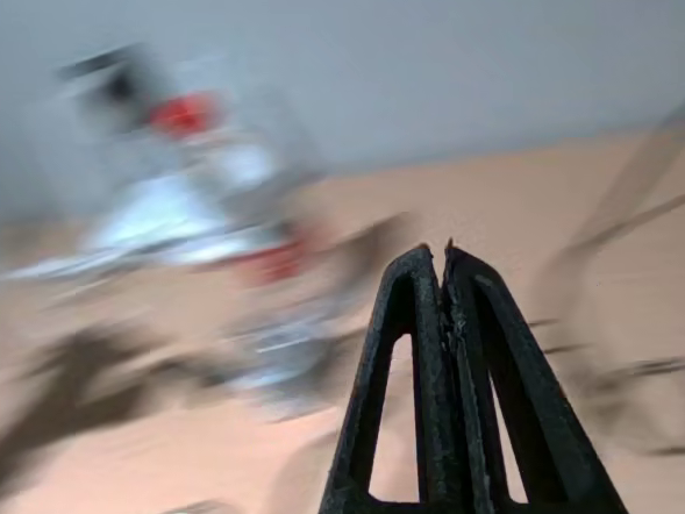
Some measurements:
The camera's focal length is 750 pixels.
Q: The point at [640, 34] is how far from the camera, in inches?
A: Approximately 23.4 inches.
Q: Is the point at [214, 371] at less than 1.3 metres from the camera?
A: Yes.
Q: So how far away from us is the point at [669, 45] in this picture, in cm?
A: Approximately 59.3 centimetres.
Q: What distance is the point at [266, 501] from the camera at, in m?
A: Approximately 0.514 metres.
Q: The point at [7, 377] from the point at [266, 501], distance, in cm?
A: Approximately 41.9 centimetres.
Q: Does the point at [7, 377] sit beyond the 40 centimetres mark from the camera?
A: Yes.
